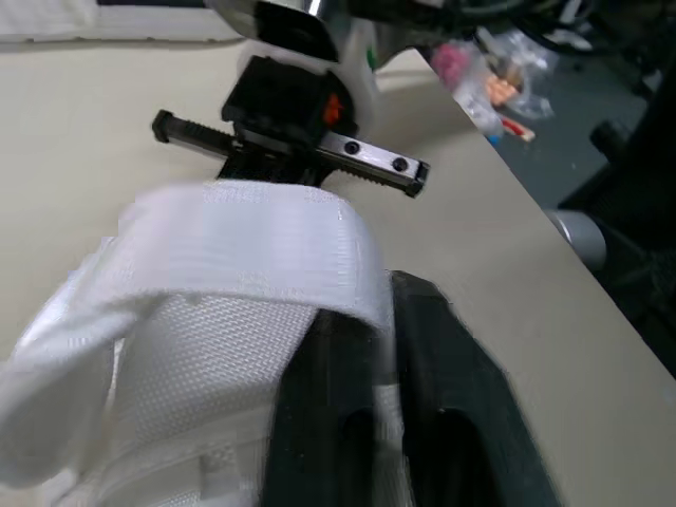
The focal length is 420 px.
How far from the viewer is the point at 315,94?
0.502ft

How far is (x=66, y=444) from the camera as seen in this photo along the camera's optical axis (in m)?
0.087

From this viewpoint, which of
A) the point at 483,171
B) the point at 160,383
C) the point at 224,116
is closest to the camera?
the point at 160,383

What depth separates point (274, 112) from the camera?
0.492 feet

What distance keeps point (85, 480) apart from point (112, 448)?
0.017 metres

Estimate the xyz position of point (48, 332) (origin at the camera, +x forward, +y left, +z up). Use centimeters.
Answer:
(6.2, 4.4, -1.2)

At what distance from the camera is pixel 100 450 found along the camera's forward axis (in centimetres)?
9.6

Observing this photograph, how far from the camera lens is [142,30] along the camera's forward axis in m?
0.294

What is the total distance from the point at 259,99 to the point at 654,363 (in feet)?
0.638

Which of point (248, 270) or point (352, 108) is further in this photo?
point (352, 108)

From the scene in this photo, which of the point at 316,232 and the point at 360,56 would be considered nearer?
the point at 316,232

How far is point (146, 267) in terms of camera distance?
62 mm

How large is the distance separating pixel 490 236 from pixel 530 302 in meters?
0.040

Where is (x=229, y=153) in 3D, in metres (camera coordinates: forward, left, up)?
(0.175, 0.047, 0.042)

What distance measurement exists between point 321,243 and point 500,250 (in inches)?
6.34

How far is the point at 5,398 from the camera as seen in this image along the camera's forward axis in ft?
0.198

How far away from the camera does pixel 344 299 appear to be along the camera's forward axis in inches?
2.54

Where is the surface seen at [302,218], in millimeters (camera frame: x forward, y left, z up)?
(72, 6, 6)

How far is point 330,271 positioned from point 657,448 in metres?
0.164

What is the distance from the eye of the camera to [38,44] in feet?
0.957

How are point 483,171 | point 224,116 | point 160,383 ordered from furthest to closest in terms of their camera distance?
point 483,171, point 224,116, point 160,383

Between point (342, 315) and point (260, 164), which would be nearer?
point (342, 315)
